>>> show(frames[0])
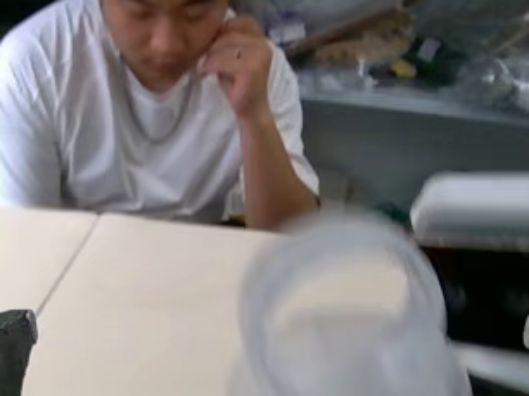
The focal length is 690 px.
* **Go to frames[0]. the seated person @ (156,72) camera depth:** 921 mm.
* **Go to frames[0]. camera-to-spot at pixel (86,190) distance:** 1010 mm.
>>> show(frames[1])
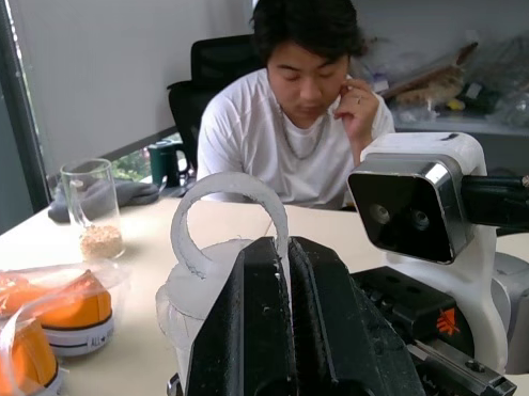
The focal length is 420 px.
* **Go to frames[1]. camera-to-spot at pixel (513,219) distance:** 143 mm.
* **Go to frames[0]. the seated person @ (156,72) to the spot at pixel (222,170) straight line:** 200 mm.
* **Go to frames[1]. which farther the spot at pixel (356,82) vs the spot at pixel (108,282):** The spot at pixel (356,82).
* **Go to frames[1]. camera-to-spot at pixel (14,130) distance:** 918 mm.
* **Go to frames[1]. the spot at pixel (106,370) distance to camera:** 364 mm.
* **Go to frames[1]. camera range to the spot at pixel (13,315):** 316 mm.
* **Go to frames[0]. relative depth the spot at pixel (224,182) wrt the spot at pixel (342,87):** -490 mm.
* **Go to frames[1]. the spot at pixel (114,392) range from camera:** 342 mm.
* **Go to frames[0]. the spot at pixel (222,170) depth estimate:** 1058 mm.
